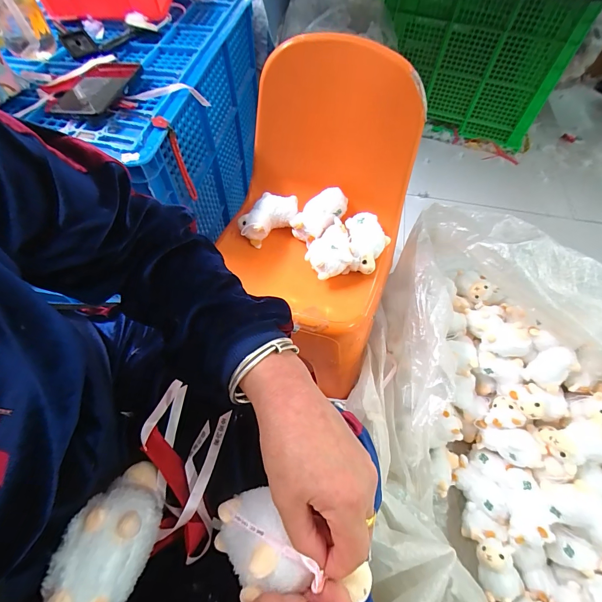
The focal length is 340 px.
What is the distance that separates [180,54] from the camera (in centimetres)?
59.8

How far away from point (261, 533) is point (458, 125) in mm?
1541

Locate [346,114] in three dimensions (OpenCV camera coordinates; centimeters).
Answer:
(9.0, -36.2, 64.6)

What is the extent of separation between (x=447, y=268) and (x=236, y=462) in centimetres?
81.3

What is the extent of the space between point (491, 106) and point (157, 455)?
5.058 ft

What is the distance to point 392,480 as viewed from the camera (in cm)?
58.6

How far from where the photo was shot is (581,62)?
1.626m

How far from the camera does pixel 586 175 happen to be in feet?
4.202

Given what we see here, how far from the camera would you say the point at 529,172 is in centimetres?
129.1

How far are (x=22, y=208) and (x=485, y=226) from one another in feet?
2.655

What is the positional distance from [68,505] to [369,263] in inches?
19.55

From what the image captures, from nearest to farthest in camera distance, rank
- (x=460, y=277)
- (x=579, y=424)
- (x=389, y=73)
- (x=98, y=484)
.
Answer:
1. (x=98, y=484)
2. (x=389, y=73)
3. (x=579, y=424)
4. (x=460, y=277)

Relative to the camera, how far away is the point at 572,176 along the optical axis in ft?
4.203

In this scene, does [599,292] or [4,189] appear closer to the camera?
[4,189]

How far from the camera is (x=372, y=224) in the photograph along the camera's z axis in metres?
0.623

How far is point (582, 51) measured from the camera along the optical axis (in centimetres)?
161.8

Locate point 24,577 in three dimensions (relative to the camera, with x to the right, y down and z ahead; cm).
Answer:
(-21.2, 21.2, 26.7)

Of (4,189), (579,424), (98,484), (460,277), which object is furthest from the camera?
(460,277)

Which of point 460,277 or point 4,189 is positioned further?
point 460,277

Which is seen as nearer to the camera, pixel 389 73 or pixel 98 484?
pixel 98 484

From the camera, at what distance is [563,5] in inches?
36.22

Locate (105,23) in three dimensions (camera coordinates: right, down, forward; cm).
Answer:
(-37.1, -53.0, 64.3)

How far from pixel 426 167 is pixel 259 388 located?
4.179ft
